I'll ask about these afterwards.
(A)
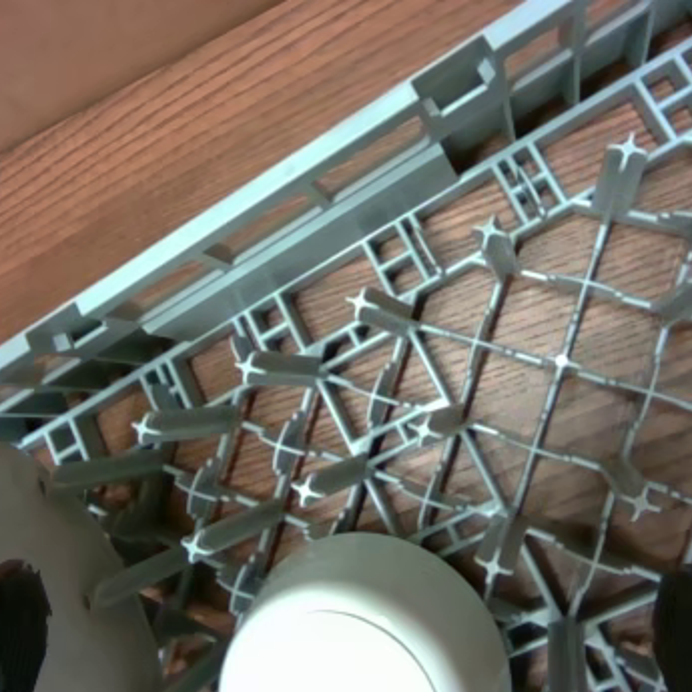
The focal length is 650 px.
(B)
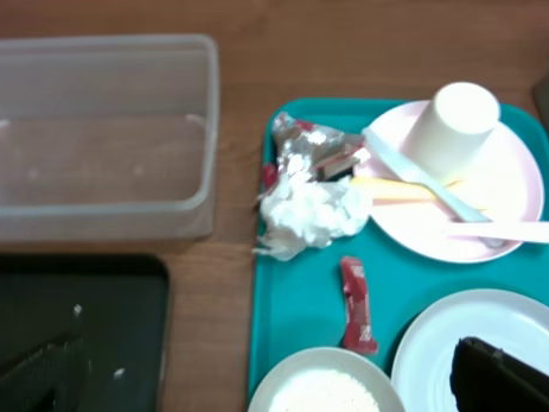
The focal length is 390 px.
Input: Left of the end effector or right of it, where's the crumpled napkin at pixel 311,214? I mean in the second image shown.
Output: Right.
